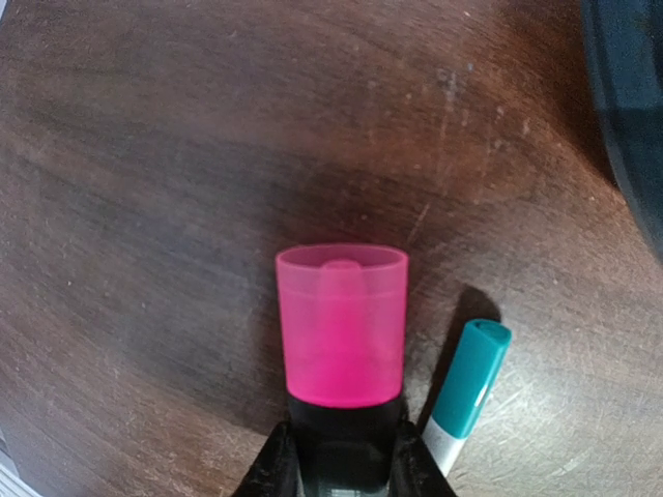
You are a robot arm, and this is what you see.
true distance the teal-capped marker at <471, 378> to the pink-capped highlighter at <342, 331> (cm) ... 3.6
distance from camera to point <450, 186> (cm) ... 7.3
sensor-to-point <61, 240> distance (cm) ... 8.3
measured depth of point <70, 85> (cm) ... 7.0
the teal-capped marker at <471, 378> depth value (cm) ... 7.7
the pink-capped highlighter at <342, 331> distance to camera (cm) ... 6.6
